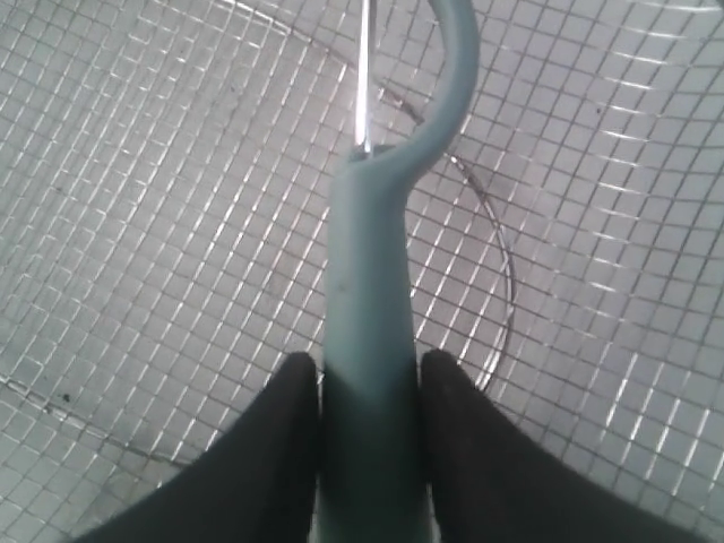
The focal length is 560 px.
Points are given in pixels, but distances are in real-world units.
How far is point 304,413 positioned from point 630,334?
6.78 inches

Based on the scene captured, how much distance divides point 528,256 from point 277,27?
151mm

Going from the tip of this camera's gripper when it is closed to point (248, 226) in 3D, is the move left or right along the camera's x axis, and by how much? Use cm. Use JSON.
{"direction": "left", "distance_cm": 5.3}

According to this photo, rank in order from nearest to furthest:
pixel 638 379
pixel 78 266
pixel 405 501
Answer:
pixel 405 501
pixel 638 379
pixel 78 266

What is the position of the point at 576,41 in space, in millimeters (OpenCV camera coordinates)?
(91, -87, 236)

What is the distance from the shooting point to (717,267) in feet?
0.730

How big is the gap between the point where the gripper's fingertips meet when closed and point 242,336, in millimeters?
138

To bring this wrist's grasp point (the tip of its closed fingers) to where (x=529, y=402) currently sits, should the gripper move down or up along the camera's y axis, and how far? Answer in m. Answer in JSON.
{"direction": "down", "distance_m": 0.029}

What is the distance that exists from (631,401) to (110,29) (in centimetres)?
26.7

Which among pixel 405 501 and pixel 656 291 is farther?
pixel 656 291

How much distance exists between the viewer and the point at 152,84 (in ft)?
0.852

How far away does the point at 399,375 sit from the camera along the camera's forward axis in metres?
0.108

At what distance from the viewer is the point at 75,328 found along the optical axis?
0.248 m

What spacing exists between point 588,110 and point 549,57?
0.028 metres

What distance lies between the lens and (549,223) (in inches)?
9.22

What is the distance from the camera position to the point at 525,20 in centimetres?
23.5

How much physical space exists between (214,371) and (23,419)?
0.261 feet

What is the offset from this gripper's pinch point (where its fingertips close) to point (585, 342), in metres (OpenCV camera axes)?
(0.089, 0.004, 0.107)

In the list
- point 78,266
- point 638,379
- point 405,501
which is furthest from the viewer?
point 78,266

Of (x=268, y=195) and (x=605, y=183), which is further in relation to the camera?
(x=268, y=195)

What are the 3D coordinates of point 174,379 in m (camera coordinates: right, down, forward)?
(-0.080, 0.057, 0.242)

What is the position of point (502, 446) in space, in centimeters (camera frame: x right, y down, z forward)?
(2.0, 2.8, 8.1)

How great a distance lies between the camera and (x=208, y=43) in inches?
10.05

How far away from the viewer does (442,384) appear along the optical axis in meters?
0.101

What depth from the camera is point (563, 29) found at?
0.236 meters

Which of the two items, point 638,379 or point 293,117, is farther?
point 293,117
